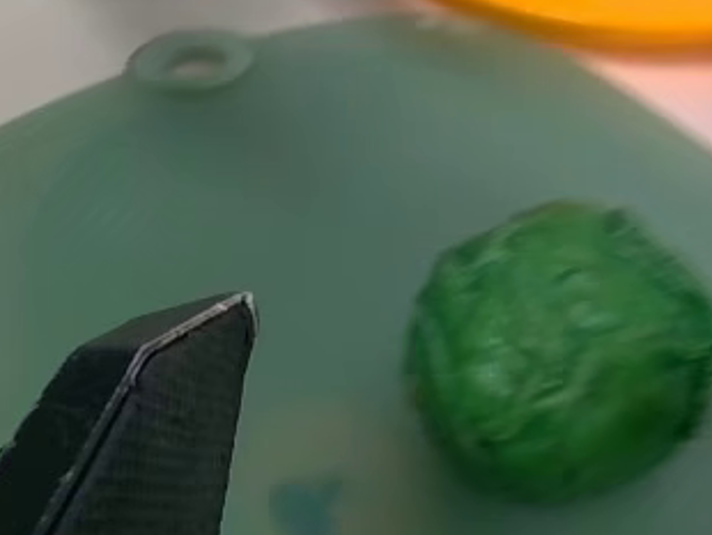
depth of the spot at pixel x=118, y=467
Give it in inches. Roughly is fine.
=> 3 inches
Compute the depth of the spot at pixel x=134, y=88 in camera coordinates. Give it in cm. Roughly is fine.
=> 28 centimeters
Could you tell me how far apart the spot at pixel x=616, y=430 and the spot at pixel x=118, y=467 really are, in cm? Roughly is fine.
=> 10 centimeters
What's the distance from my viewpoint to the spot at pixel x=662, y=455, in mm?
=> 165 millimeters
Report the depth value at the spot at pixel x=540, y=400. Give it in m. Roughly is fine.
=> 0.15 meters
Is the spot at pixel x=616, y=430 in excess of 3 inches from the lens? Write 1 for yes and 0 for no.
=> 1
